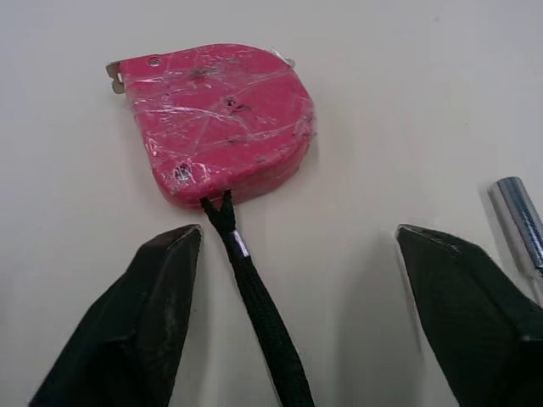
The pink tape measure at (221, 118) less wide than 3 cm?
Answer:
no
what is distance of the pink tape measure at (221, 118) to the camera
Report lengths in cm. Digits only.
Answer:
10.4
